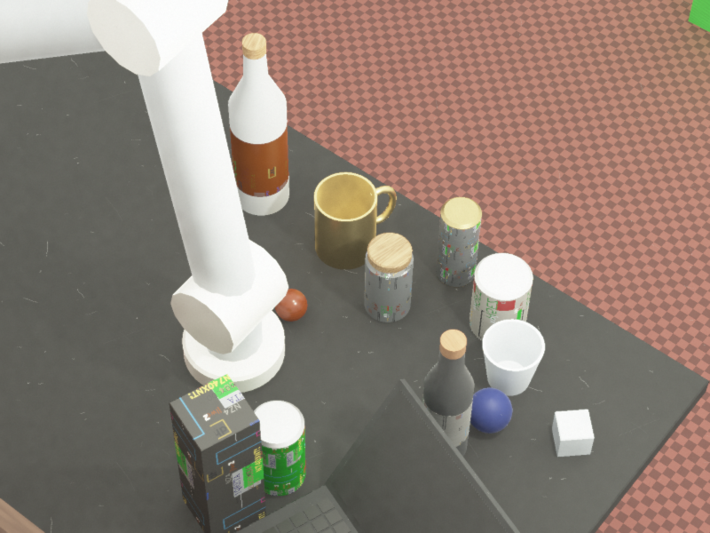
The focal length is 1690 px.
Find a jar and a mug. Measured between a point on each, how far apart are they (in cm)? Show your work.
Jar: at (388, 277), depth ≈ 214.8 cm
Mug: at (347, 203), depth ≈ 229.9 cm
Offset across the image ≈ 11.2 cm
Depth offset = 229.9 - 214.8 = 15.1 cm
Straight-line distance = √(offset across the image² + depth offset²) = √(11.2² + 15.1²) = 18.8 cm
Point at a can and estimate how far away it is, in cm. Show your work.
Position in the image: (500, 291)
Edge pixels: (472, 294), (529, 301)
Size in the image = √((529 - 472)² + (301 - 294)²) = 57 px
Real size ≈ 7.3 cm
Distance from the camera = focal length · real size / size in the image = 1690 · 7.3 / 57 = 216.4 cm
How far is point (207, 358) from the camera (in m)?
2.15
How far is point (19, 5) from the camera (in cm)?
185.4
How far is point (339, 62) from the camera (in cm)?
379.5
